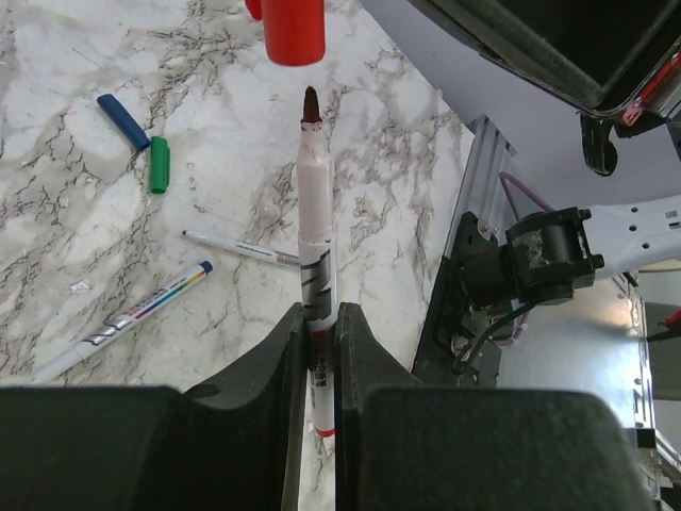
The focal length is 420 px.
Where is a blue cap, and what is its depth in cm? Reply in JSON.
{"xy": [123, 120], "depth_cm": 29.0}
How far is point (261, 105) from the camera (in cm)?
38.5
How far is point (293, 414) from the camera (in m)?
0.095
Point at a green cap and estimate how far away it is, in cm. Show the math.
Location: (159, 164)
Edge pixels: (160, 136), (160, 194)
Span in the image = 194 - 136 = 58 px
Real span ~ 4.4 cm
Distance from the camera = focal length * real span / span in the image = 420 * 4.4 / 58 = 31.9 cm
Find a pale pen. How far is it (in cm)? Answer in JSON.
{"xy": [315, 213], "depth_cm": 9.8}
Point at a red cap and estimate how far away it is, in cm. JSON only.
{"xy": [294, 30], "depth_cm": 7.1}
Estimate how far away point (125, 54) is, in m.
0.314
